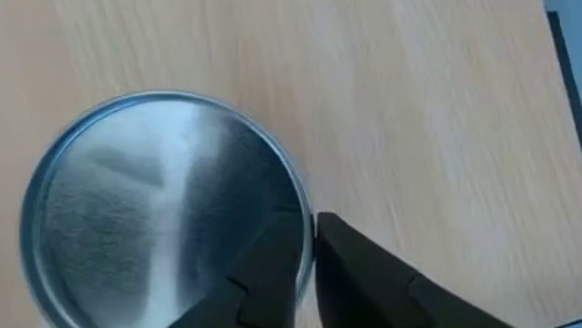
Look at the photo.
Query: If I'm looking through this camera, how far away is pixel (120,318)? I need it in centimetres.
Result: 11.2 centimetres
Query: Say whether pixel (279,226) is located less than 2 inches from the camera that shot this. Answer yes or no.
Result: No
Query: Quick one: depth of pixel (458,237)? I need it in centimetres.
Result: 21.1 centimetres
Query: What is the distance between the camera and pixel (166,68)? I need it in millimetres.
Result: 195 millimetres
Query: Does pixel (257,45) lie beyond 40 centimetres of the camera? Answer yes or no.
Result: No
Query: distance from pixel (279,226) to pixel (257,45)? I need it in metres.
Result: 0.119 metres
